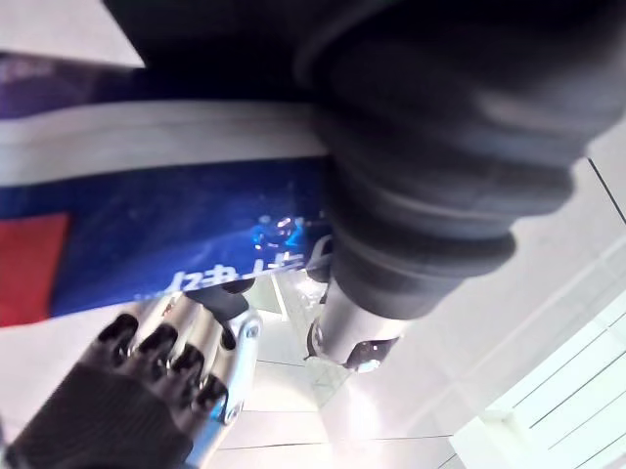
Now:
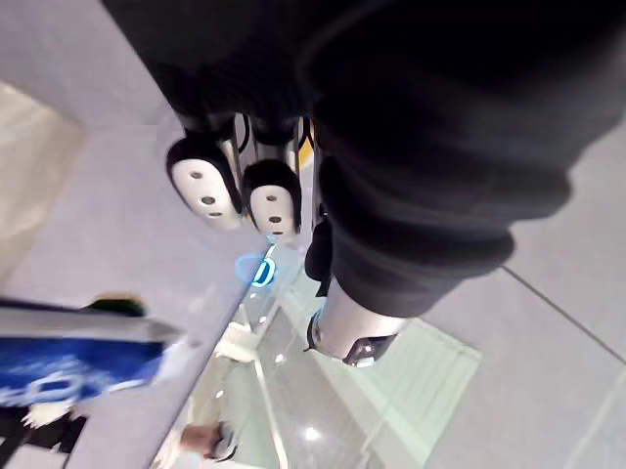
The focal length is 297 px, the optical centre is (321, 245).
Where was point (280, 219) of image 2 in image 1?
moved
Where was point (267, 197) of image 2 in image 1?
moved
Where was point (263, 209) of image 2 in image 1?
moved
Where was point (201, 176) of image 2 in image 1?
moved
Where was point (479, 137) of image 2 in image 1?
on the gripper
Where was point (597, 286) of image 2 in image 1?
out of view
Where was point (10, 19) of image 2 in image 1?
out of view
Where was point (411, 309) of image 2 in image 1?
on the gripper
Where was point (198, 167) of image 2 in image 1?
moved
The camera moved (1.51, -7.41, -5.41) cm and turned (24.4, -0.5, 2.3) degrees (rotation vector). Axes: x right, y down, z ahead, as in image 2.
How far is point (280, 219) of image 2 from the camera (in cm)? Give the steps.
In image 1: it moved, so can't triangulate
Depth by eye ≈ 11.8 cm
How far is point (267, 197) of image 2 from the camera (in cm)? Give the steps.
In image 1: it moved, so can't triangulate
Depth by eye ≈ 10.6 cm
